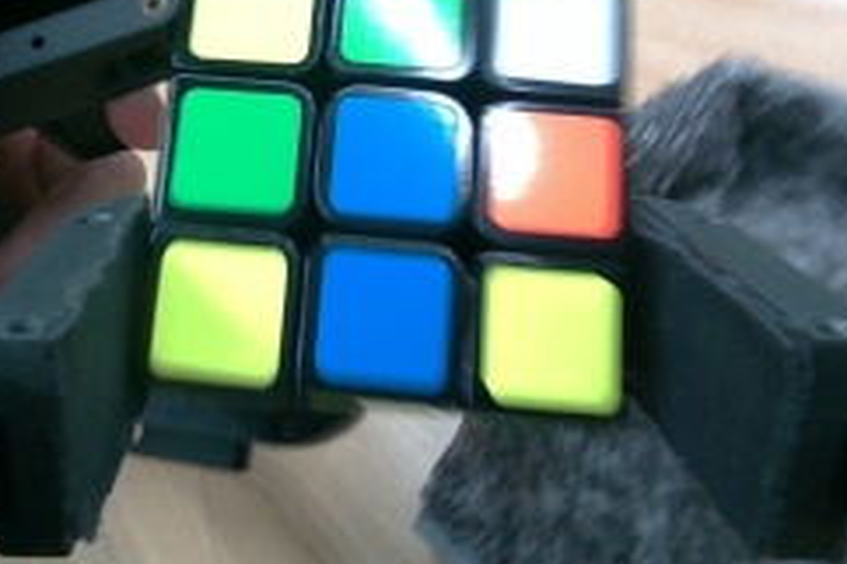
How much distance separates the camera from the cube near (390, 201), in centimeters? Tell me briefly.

The depth of the cube near (390, 201) is 8.6 cm.

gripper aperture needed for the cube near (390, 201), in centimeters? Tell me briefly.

The physical width of the cube near (390, 201) comes out to 1.6 cm.

